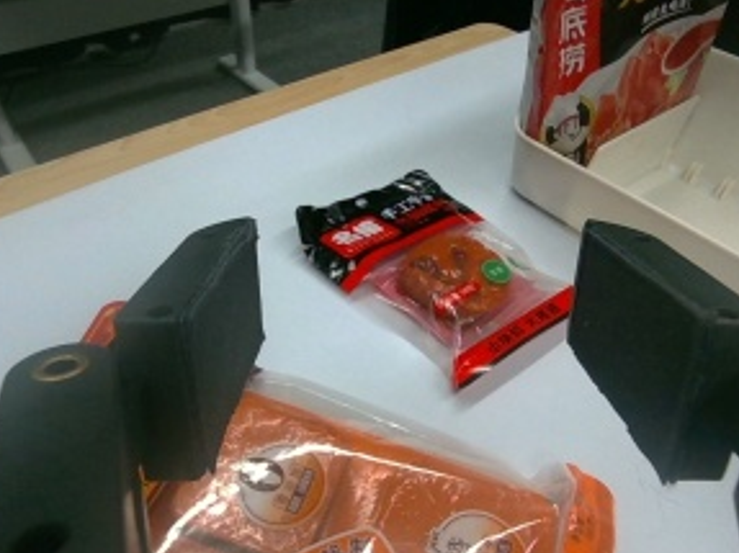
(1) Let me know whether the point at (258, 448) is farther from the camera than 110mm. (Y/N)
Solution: Y
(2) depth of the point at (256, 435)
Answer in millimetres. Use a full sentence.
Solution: The camera is separated from the point at (256, 435) by 235mm.
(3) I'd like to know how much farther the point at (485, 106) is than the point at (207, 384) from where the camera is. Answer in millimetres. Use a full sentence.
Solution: Taking the point at (207, 384) as the reference, the point at (485, 106) is farther away by 416mm.
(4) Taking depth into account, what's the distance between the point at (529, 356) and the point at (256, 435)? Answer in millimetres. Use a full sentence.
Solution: The point at (256, 435) lies at a distance from the point at (529, 356) of about 149mm.
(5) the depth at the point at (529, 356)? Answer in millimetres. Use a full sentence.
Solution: The image puts the point at (529, 356) at a depth of 297mm.
